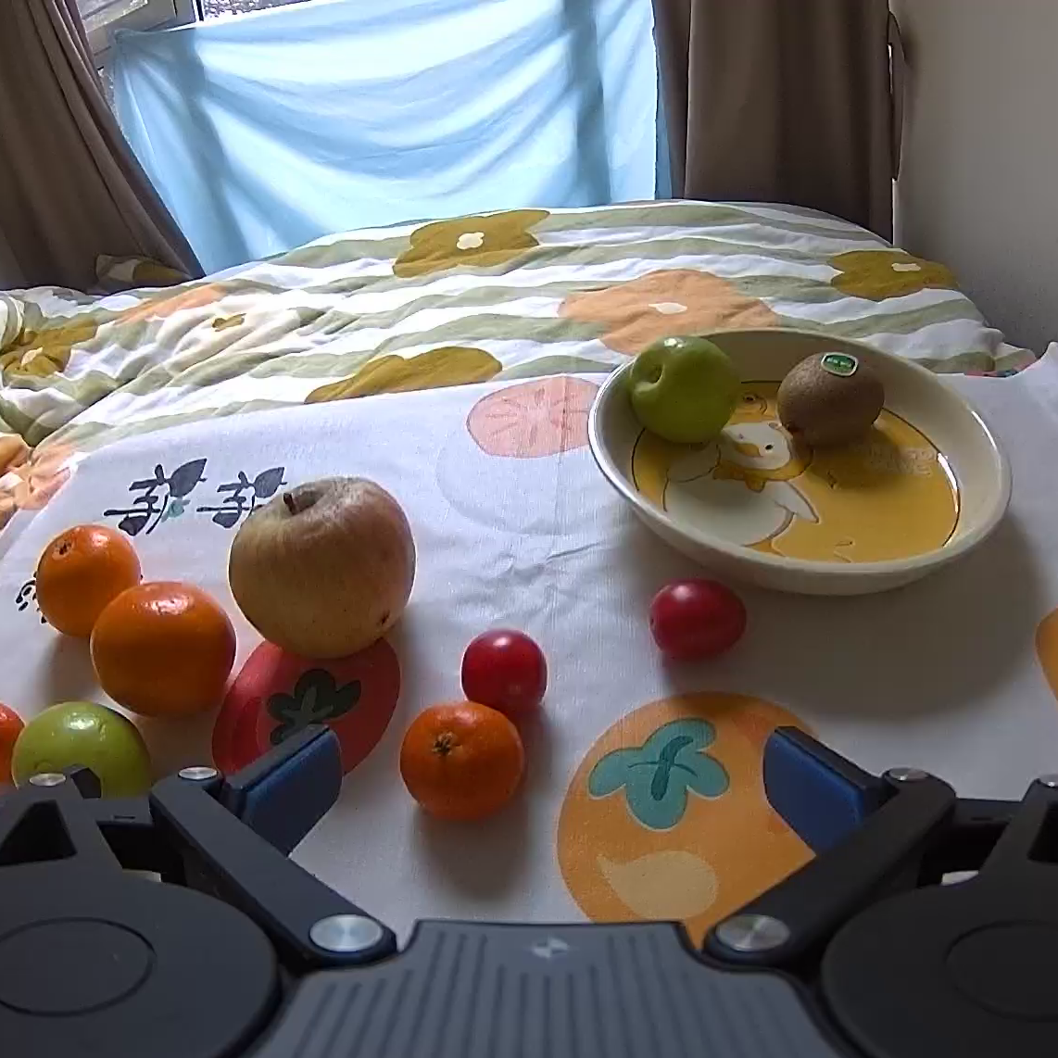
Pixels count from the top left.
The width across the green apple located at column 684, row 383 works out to 5.3 cm.
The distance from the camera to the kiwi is 30.5 cm.
